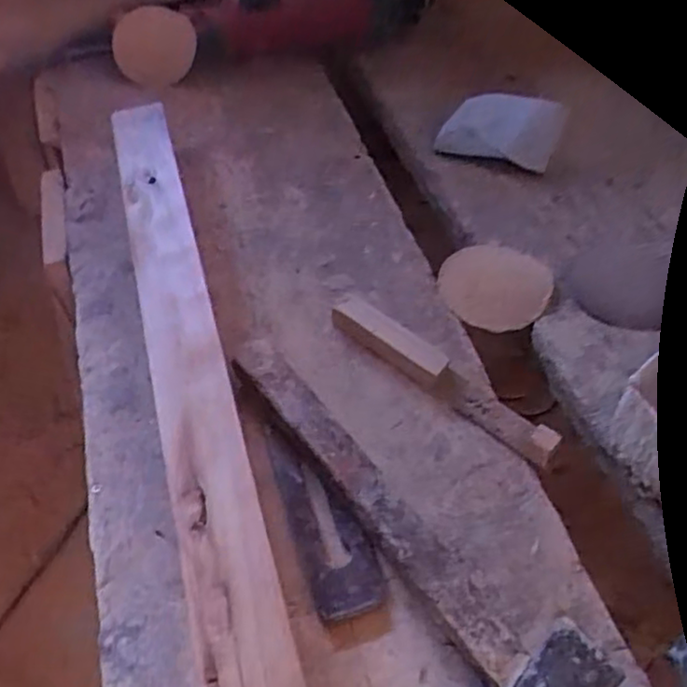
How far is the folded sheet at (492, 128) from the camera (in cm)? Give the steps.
Edges: (444, 123), (556, 146)
Physical span ≈ 11.1 cm
Apparent span = sqrt((556 - 444)^2 + (146 - 123)^2) = 114 px
Focal length ≈ 680 px
Distance from the camera = focal length * physical span / apparent span = 680 * 11.1 / 114 = 66.2 cm
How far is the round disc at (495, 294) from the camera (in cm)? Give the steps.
Edges: (437, 286), (554, 286)
Physical span ≈ 9.9 cm
Apparent span = 554 - 437 = 117 px
Distance from the camera = focal length * physical span / apparent span = 680 * 9.9 / 117 = 57.5 cm
